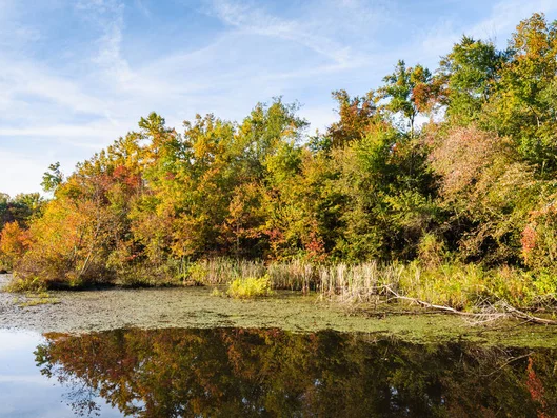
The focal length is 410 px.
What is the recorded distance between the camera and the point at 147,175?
21576 mm

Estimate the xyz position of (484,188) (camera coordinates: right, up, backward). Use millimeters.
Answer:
(5997, 583, -12125)

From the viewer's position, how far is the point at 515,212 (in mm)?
11730

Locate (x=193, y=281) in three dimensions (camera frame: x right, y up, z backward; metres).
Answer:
(-3.15, -2.68, -15.22)

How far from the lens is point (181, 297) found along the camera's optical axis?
11.6m

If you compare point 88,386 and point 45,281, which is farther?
point 45,281

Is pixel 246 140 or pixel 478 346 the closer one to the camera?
pixel 478 346

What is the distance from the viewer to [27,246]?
2549 centimetres

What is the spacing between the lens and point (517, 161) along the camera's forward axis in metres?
11.6

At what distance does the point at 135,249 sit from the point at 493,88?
17.5 m

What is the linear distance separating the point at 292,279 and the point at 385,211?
187 inches

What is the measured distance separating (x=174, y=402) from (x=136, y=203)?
1691cm

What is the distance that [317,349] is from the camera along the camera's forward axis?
20.4 feet

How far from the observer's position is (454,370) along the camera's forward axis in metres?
5.24

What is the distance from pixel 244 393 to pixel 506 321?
6.17 metres

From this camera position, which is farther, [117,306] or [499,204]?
[499,204]

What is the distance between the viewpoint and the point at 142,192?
23110 mm

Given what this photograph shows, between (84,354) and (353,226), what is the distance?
12.1m

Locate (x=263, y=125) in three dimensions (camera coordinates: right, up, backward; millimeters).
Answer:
(-961, 5396, -26800)

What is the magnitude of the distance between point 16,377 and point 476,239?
1242 cm

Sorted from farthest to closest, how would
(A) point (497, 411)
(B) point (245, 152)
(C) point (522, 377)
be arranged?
(B) point (245, 152) → (C) point (522, 377) → (A) point (497, 411)

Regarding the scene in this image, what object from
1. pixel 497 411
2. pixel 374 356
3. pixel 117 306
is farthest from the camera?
pixel 117 306

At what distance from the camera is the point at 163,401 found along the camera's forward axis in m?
4.08
